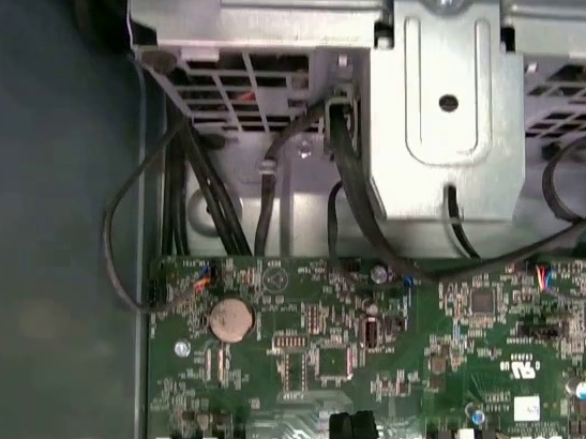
**Question:** From the camera, how far is the round coin battery at column 230, row 320 in inches? Leave out the unit.
**Answer:** 7.9

**Question:** How much jaw opening does the round coin battery at column 230, row 320 require in inches? Leave out the unit.
**Answer:** 0.8

